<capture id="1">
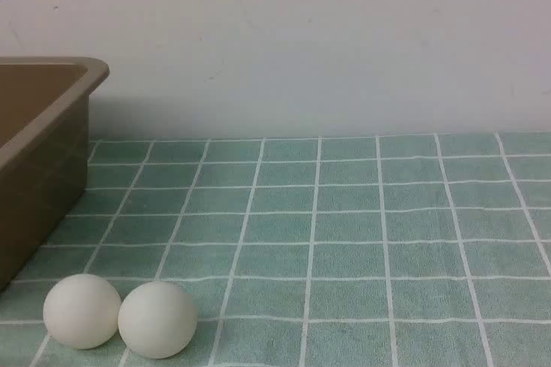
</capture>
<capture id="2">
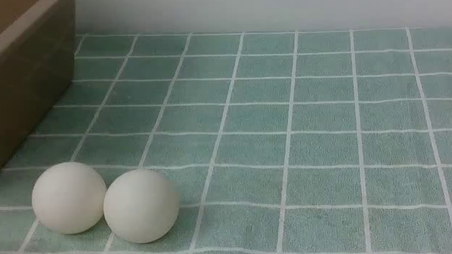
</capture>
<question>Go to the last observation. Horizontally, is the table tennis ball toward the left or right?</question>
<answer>Left</answer>
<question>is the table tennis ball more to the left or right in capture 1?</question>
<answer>Left</answer>
